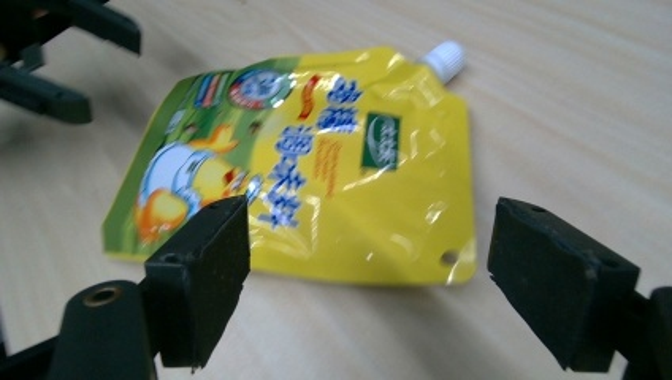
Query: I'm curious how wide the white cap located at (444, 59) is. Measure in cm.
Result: 2.1 cm or so.
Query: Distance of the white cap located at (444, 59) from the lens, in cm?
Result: About 20.6 cm.
